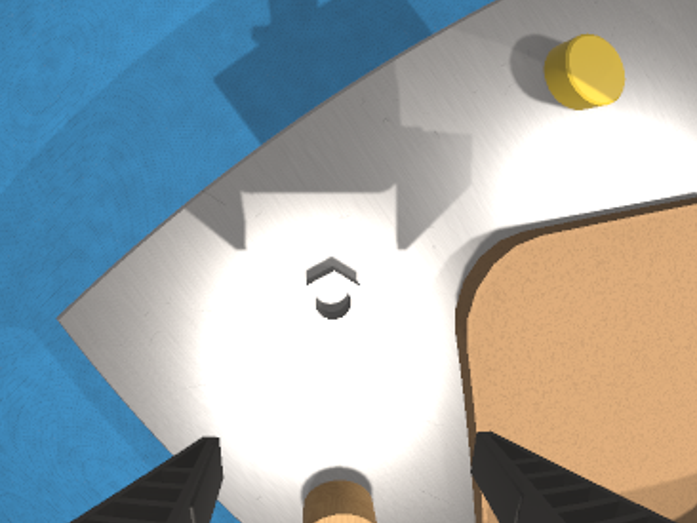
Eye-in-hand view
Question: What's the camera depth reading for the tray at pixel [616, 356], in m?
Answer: 0.244 m

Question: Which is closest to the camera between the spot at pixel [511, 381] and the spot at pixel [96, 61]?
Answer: the spot at pixel [511, 381]

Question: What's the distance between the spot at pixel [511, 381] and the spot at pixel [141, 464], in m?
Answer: 1.337 m

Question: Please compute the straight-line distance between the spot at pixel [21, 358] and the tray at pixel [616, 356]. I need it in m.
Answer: 1.466 m

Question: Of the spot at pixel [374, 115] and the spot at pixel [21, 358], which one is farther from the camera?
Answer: the spot at pixel [21, 358]

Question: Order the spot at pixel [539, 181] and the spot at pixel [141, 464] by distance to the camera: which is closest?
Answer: the spot at pixel [539, 181]

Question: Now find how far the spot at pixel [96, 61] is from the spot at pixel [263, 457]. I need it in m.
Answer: 1.181 m

